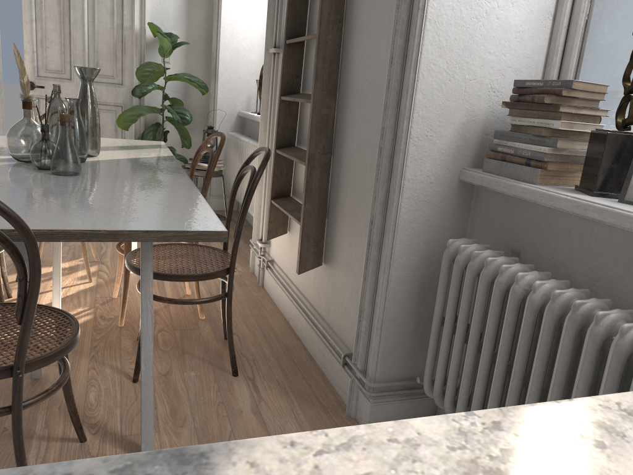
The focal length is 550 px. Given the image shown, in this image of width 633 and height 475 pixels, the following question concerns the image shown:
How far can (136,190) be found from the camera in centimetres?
180

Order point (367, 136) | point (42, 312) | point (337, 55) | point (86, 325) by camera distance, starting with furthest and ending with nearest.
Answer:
point (86, 325), point (337, 55), point (367, 136), point (42, 312)

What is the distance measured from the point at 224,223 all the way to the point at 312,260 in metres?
2.54

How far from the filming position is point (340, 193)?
2.22m

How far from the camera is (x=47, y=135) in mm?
2003

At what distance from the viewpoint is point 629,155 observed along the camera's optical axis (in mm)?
1353

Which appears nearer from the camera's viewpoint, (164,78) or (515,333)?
(515,333)

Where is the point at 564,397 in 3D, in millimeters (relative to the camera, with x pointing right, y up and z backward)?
(576, -361, -1276)

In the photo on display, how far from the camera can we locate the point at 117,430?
1.83m

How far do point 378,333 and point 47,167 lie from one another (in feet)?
4.39

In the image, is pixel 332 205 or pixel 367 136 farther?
pixel 332 205

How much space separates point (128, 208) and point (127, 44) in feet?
13.2

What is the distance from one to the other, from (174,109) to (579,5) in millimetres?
3745

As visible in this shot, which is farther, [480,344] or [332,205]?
[332,205]

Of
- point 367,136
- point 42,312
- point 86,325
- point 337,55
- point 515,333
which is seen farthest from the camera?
point 86,325

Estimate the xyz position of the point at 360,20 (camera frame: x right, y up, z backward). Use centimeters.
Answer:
(16, 82, -204)

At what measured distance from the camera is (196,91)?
17.3 feet

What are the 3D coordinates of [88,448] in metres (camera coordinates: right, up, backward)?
(-0.72, -0.65, -1.72)

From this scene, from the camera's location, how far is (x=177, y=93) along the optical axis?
5226 millimetres

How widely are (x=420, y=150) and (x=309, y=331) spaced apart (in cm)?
112

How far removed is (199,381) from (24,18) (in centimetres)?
443

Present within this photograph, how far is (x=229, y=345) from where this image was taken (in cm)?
223

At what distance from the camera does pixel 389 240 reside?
1.79m
